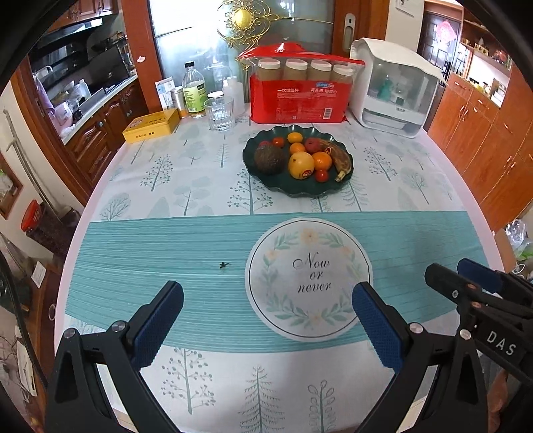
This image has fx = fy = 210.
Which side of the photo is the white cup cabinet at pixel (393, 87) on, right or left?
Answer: right
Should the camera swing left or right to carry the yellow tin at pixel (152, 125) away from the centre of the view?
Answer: right
